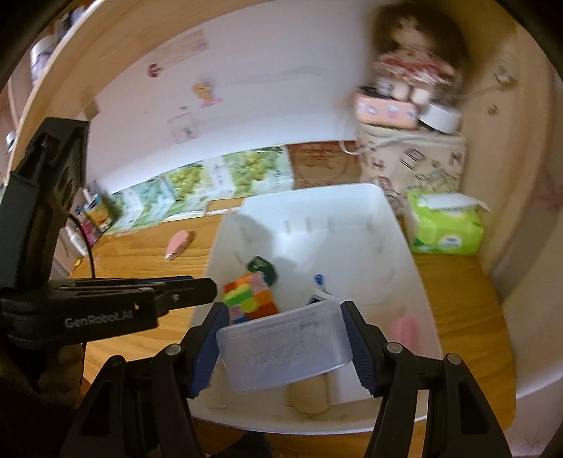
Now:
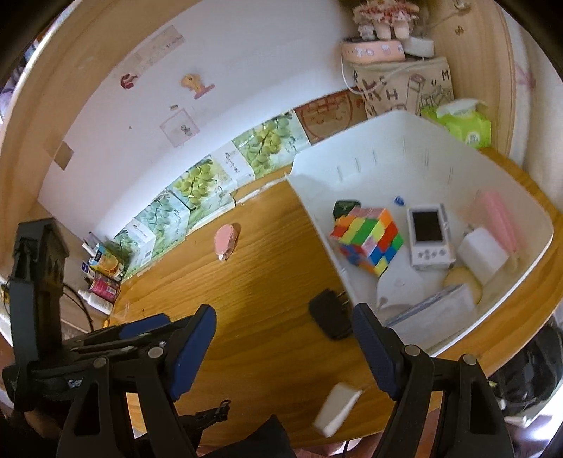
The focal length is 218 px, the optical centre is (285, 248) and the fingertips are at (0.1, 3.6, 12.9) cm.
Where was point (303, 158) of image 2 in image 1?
[252, 202]
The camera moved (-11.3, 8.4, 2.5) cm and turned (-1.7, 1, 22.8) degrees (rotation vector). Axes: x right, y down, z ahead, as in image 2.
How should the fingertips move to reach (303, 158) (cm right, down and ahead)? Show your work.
Same point in image 1: (252, 202)
Lens distortion: small
With the camera's turn undone = (252, 202) rotated by (1.7, -1, -22.8) degrees = (231, 213)
Parallax in x = 231 - 303 = -72 px
Pixels from centre = 231 - 285 = -54 px
Depth = (focal length × move right - pixels from centre × move ahead) / parallax = (218 × (-11.3) - (-54) × 2.5) / (-72) = (-2463.4 - (-135)) / (-72) = -2328.4 / (-72) = 32.3 cm
Right of the camera ≈ 3.0 cm
Down from the camera ≈ -14.4 cm
Offset = (right, down, depth) - fingertips = (3.0, -14.4, 32.3) - (0.1, 3.6, 12.9) = (2.9, -18.0, 19.4) cm
Would the fingertips close on that exact spot? no
